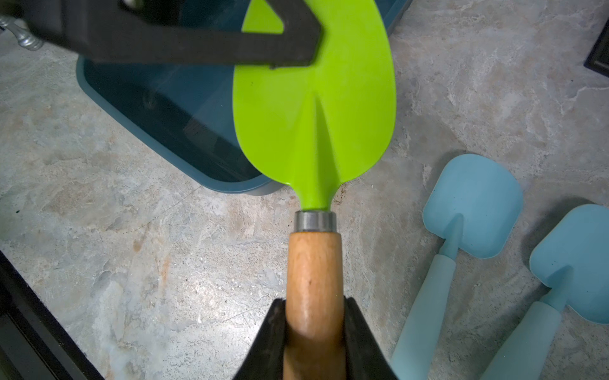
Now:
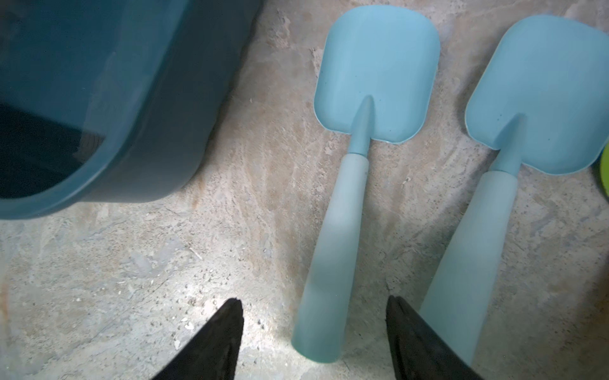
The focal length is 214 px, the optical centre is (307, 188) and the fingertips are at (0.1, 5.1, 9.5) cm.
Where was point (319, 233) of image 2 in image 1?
[411, 304]
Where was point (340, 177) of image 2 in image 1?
[433, 269]
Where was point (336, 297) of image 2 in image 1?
[420, 359]
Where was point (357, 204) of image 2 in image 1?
[445, 294]
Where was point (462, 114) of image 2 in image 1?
[528, 253]
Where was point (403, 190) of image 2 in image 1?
[473, 291]
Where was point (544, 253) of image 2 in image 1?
[570, 374]
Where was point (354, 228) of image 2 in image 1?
[441, 311]
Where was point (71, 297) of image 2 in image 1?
[215, 284]
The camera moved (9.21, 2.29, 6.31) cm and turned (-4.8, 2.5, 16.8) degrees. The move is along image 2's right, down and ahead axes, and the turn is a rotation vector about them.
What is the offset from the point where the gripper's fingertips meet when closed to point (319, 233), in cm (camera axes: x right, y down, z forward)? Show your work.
Match in image 1: (411, 304)
Lens distortion: small
Corrected for the turn = (411, 304) rotated by (4.8, -2.5, -16.8) degrees = (421, 249)
Shift in x = 421 - 319 = 102 px
Pixels from centre = 421 - 307 = 114 px
Depth = (focal length * move right - pixels from centre * move ahead) / shift = (214 * 9.21 - 114 * 6.31) / 102 = (1970.94 - 719.34) / 102 = 1251.6 / 102 = 12.3 cm
Right of the camera: about 0.7 cm
Down from the camera: about 2.4 cm
Offset = (right, down, depth) - fingertips = (0.7, 2.4, 12.3) - (0.1, 5.1, 9.5) = (0.6, -2.7, 2.8) cm
Between the fingers? no
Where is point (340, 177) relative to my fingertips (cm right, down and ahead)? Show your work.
Match in image 1: (433, 269)
Lens distortion: small
Corrected for the turn = (433, 269) rotated by (4.8, -2.5, -16.8) degrees = (433, 211)
Shift in x = 433 - 340 = 93 px
Pixels from centre = 433 - 307 = 126 px
Depth = (focal length * move right - pixels from centre * move ahead) / shift = (214 * 9.21 - 126 * 6.31) / 93 = (1970.94 - 795.06) / 93 = 1175.88 / 93 = 12.6 cm
Right of the camera = (x - centre x) * depth / focal length = (340 - 307) * 12.6 / 214 = 1.9 cm
Down from the camera = (y - centre y) * depth / focal length = (177 - 188) * 12.6 / 214 = -0.6 cm
Offset = (right, down, depth) - fingertips = (1.9, -0.6, 12.6) - (0.1, 5.1, 9.5) = (1.8, -5.7, 3.1) cm
Between the fingers? no
